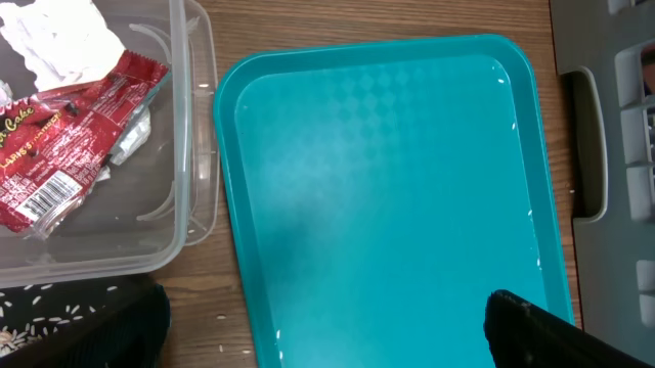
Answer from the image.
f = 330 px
Where along the depth axis is the teal tray near 389,175, counting from the camera (cm)? Don't guess: give 'absent' if it isn't shown.
Answer:
Roughly 29.7 cm
For this image, determine the depth of the spot at 532,282. Use cm.
Answer:
Roughly 33.1 cm
